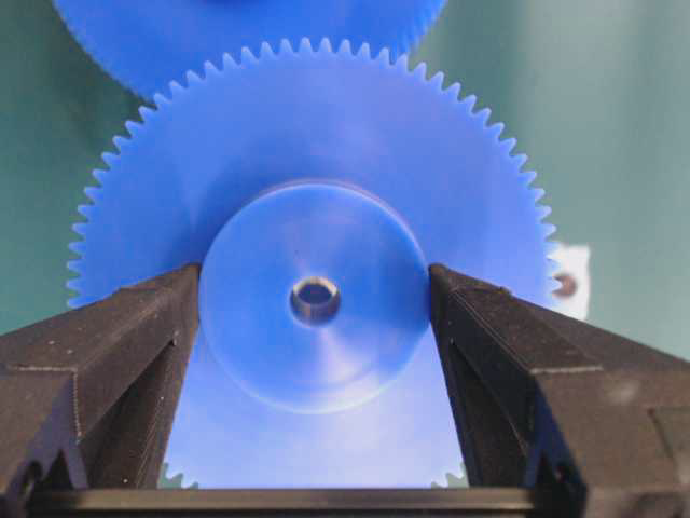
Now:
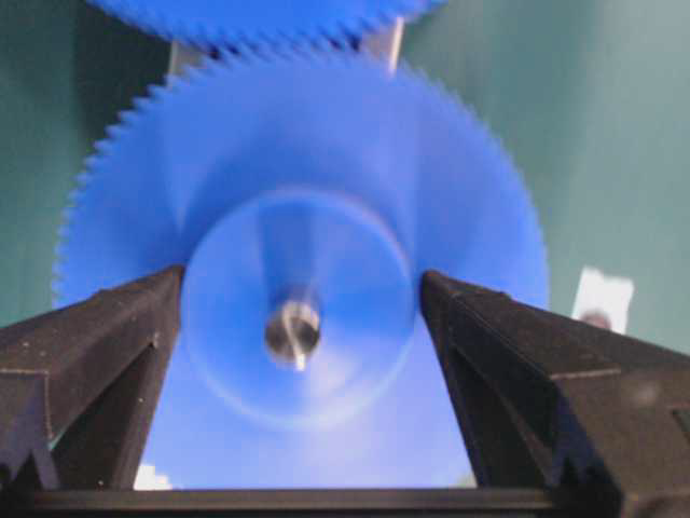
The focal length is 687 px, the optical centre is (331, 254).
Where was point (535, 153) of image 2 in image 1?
hidden
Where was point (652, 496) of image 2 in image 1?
on the gripper
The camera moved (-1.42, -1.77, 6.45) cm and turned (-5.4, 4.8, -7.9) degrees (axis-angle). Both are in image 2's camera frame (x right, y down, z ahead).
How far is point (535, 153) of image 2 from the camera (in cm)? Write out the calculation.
In image 1: hidden, so can't triangulate
Depth by eye ≈ 21.0 cm
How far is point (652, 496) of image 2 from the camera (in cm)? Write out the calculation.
In image 1: it moves with the camera, so can't triangulate
Depth by eye ≈ 7.0 cm
